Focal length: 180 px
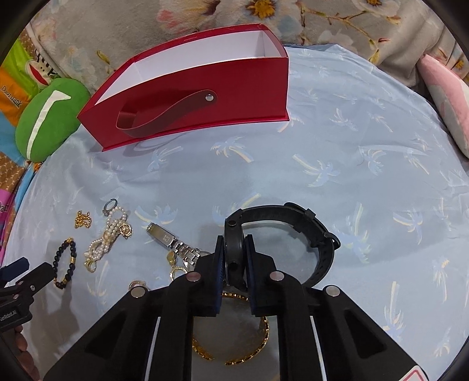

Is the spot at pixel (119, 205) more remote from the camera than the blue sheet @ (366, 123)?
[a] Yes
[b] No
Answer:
[b] No
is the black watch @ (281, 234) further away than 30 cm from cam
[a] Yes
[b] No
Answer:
[b] No
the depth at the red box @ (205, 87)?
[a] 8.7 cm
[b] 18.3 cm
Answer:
[b] 18.3 cm
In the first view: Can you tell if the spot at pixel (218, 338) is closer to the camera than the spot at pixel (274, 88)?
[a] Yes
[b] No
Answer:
[a] Yes
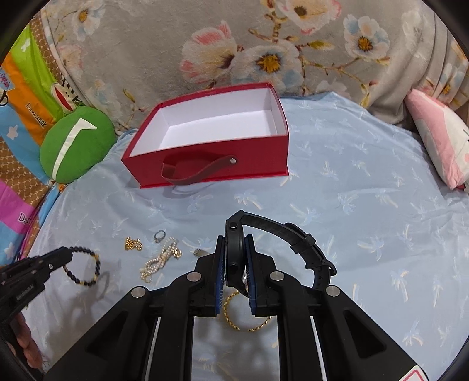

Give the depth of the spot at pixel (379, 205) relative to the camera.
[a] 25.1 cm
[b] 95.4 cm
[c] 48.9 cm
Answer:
[a] 25.1 cm
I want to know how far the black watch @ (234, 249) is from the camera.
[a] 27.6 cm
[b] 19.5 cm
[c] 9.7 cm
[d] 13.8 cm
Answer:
[c] 9.7 cm
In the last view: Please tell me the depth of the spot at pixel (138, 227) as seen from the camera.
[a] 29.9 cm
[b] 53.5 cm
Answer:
[a] 29.9 cm
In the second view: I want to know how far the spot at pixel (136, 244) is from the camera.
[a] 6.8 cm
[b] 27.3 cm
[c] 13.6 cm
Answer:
[b] 27.3 cm
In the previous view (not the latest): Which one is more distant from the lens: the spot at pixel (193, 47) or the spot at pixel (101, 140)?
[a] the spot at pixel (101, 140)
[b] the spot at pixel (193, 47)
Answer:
[b] the spot at pixel (193, 47)
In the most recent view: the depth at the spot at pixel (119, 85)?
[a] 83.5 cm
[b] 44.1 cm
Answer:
[b] 44.1 cm
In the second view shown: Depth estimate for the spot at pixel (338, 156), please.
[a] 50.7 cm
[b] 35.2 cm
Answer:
[b] 35.2 cm
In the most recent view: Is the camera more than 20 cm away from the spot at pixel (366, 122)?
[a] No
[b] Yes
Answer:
[b] Yes
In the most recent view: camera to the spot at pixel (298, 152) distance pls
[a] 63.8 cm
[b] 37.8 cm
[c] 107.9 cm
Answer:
[b] 37.8 cm
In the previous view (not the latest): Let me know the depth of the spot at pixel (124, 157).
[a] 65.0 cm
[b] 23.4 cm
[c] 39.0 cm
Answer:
[b] 23.4 cm
